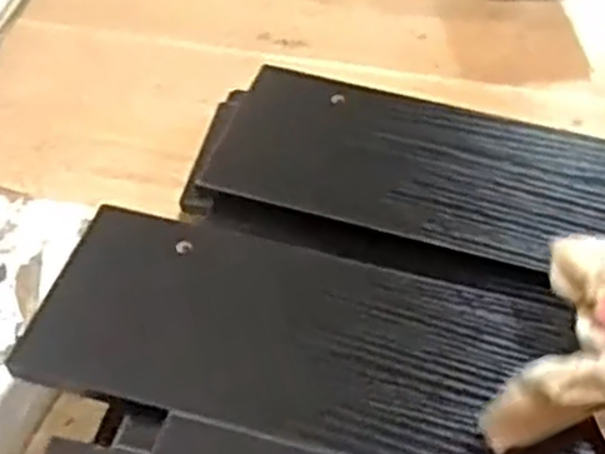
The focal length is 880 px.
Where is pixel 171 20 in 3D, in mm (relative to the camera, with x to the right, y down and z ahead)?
(-111, -178, 762)

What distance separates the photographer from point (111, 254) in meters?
0.453

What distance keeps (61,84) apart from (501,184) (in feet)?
1.345

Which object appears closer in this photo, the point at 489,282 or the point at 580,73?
the point at 489,282

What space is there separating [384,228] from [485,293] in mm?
66

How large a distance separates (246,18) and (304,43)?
0.189ft

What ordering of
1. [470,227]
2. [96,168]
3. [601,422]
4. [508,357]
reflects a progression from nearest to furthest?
[601,422]
[508,357]
[470,227]
[96,168]

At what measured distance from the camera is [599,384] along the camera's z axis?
12.51 inches

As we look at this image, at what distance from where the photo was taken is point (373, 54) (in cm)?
74.1

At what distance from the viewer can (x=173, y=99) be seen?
0.720 m

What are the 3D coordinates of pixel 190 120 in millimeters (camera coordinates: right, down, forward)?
(-88, -85, 705)

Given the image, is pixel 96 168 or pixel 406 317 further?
pixel 96 168

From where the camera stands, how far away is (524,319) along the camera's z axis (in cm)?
41.1

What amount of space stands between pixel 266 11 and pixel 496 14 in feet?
0.669

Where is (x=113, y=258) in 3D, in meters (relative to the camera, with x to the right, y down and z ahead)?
(-0.094, 0.015, 0.452)

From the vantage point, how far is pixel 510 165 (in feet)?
1.554

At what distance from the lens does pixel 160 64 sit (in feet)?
2.426

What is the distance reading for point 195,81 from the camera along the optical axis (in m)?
0.727

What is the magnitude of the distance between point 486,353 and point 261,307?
112mm

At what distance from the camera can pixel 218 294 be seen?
0.444 meters

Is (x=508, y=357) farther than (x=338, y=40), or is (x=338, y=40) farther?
(x=338, y=40)

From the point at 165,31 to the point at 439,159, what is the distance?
0.360 meters

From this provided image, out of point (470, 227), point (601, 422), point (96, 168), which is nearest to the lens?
point (601, 422)
